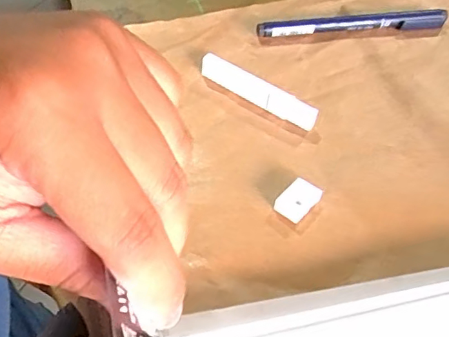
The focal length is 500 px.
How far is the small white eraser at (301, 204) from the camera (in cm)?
26.4
